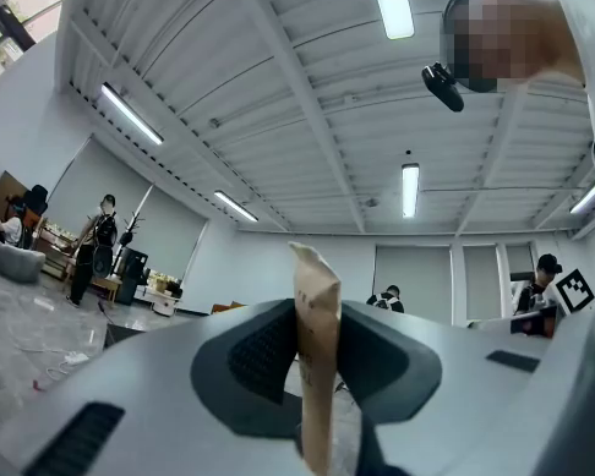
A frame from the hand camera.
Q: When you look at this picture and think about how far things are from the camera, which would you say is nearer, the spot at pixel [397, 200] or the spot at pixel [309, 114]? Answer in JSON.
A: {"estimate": "spot at pixel [309, 114]"}
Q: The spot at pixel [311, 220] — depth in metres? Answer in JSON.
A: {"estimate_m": 4.34}
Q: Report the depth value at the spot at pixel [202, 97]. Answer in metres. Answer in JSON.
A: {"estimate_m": 1.72}
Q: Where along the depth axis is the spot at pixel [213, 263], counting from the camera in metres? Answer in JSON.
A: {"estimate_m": 5.06}
